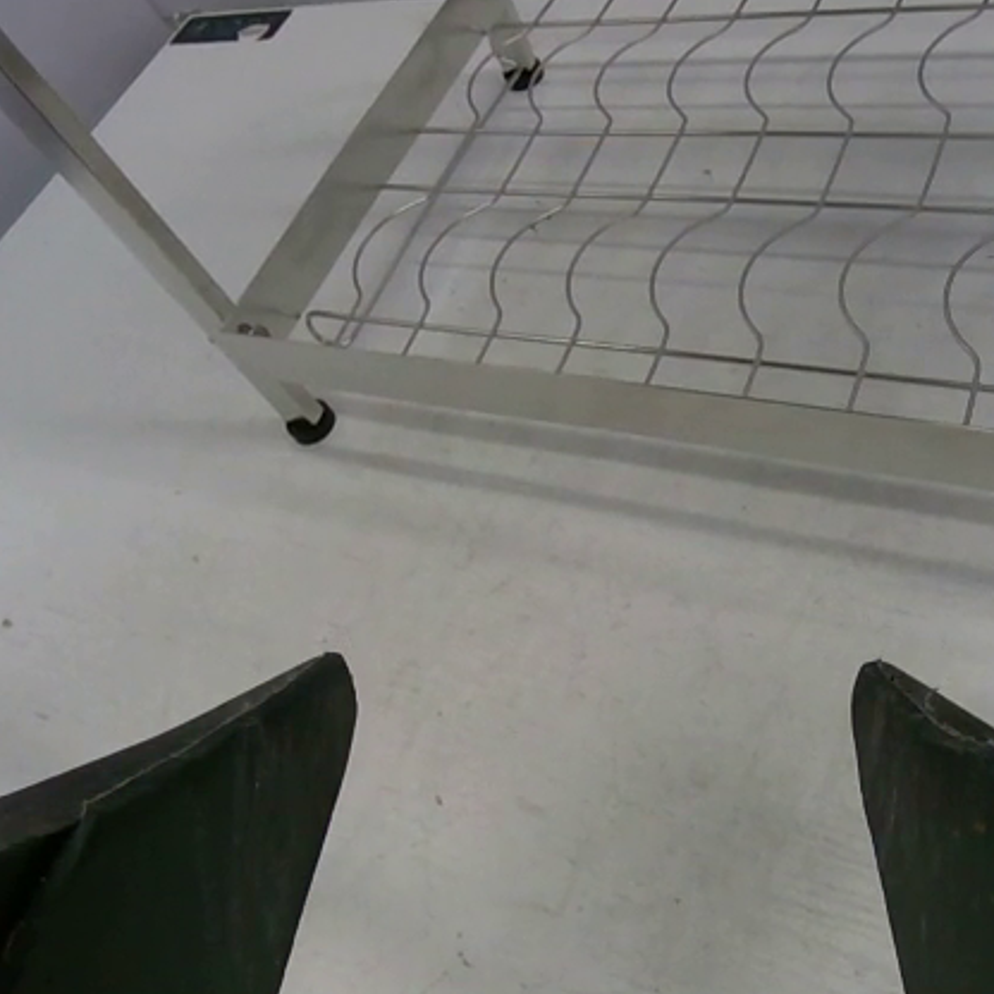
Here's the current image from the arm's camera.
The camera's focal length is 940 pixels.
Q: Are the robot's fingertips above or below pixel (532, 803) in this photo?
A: Above
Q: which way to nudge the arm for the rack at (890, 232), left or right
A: Right
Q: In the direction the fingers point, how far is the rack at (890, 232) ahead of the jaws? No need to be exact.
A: ~12 in
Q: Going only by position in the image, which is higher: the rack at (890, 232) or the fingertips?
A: The rack at (890, 232)
